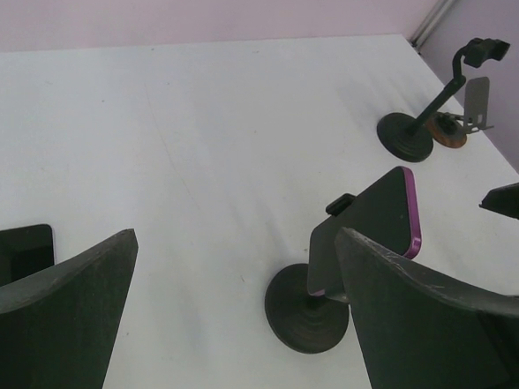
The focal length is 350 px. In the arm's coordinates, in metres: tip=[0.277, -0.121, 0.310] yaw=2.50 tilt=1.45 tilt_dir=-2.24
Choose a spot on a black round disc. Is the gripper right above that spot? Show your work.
Black round disc: at (310, 323)
Where the gripper would land: (182, 340)
Offset right in the picture: about 0.155 m
Offset up in the picture: about 0.023 m
Picture right, in the arm's axes = (cos(yaw), sin(yaw)) = (cos(2.50), sin(2.50)) = (-0.801, 0.598)
Picture up, in the arm's axes = (-sin(yaw), cos(yaw)) = (-0.598, -0.801)
Move = offset right * picture right + offset up * picture up = 0.155 * (-0.801, 0.598) + 0.023 * (-0.598, -0.801) = (-0.138, 0.074) m
New position = tip + move = (0.277, -0.121) + (-0.138, 0.074) = (0.139, -0.047) m
Length of the move = sqrt((-0.138)^2 + 0.074^2) = 0.157 m
Lined up (within 0.02 m)? 0.157 >= 0.02, so no
